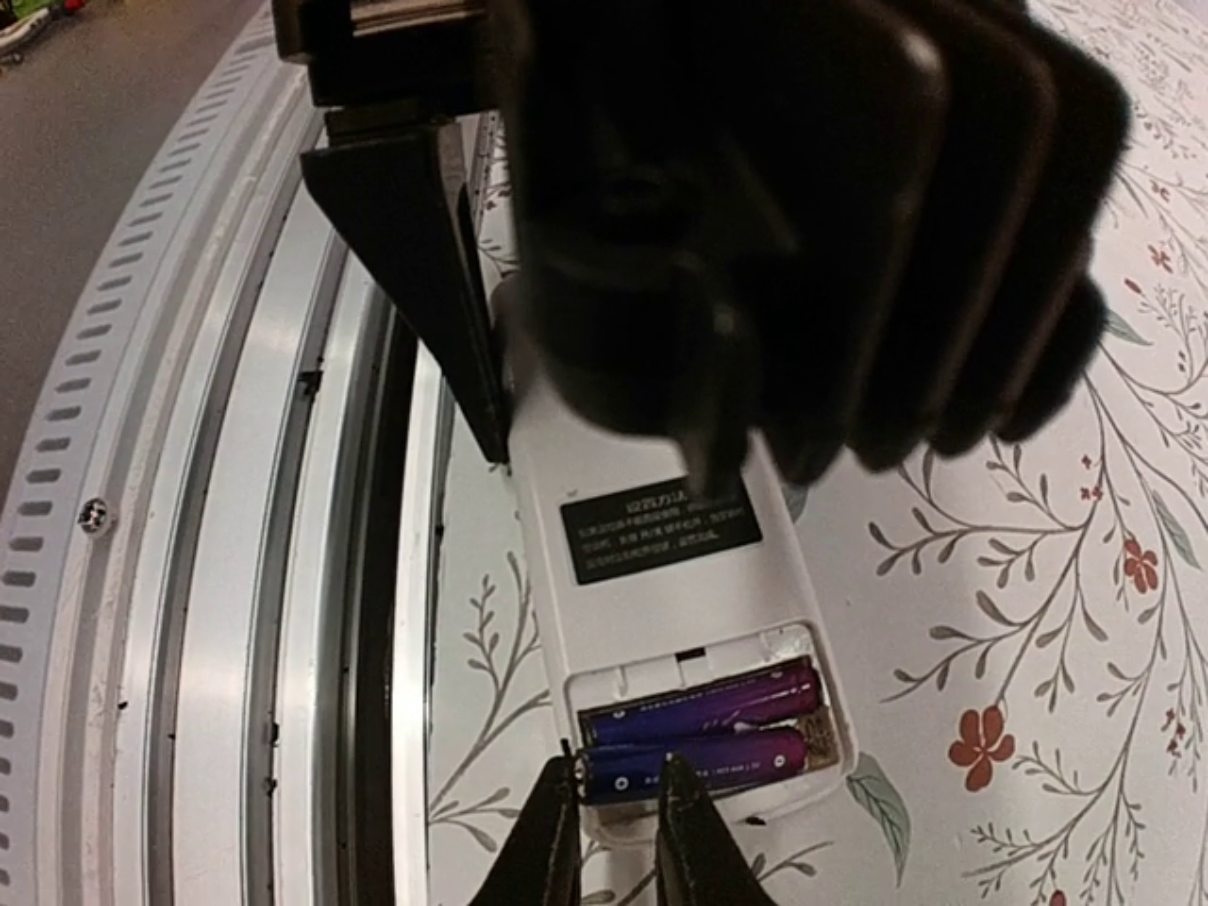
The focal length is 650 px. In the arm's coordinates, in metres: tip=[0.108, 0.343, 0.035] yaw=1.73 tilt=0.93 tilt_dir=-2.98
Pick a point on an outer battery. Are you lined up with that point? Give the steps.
Outer battery: at (727, 765)
Going straight down, the gripper lands at: (616, 775)
Offset right in the image ≈ 0.019 m
Offset up in the image ≈ 0.001 m
Image right, in the arm's axes = (cos(yaw), sin(yaw)) = (cos(1.73), sin(1.73)) = (-0.159, 0.987)
Image up, in the arm's axes = (-sin(yaw), cos(yaw)) = (-0.987, -0.159)
Move = offset right * image right + offset up * image up = 0.019 * (-0.159, 0.987) + 0.001 * (-0.987, -0.159) = (-0.004, 0.019) m
Goal = tip + move = (0.108, 0.343) + (-0.004, 0.019) = (0.104, 0.362) m
Distance to move = sqrt((-0.004)^2 + 0.019^2) = 0.019 m
Lined up (within 0.02 m)? 0.019 < 0.02, so yes
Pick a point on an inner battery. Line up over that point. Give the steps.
Inner battery: at (699, 708)
Going straight down, the gripper lands at: (616, 775)
Offset right in the image ≈ 0.016 m
Offset up in the image ≈ 0.012 m
Image right, in the arm's axes = (cos(yaw), sin(yaw)) = (cos(1.73), sin(1.73)) = (-0.159, 0.987)
Image up, in the arm's axes = (-sin(yaw), cos(yaw)) = (-0.987, -0.159)
Move = offset right * image right + offset up * image up = 0.016 * (-0.159, 0.987) + 0.012 * (-0.987, -0.159) = (-0.014, 0.014) m
Goal = tip + move = (0.108, 0.343) + (-0.014, 0.014) = (0.094, 0.357) m
Distance to move = sqrt((-0.014)^2 + 0.014^2) = 0.01980 m
Already lined up (within 0.02 m)? 0.01980 < 0.02, so yes
